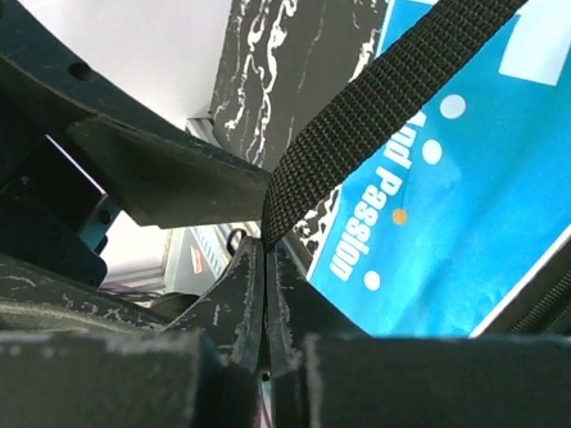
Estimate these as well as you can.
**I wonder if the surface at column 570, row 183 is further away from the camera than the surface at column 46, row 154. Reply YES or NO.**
YES

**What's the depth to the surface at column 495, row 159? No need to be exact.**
Approximately 235 mm

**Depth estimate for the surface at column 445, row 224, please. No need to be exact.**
Approximately 259 mm

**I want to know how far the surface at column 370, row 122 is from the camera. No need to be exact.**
Approximately 114 mm

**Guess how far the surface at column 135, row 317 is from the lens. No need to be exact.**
Approximately 120 mm

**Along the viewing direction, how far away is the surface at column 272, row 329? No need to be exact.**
Approximately 84 mm

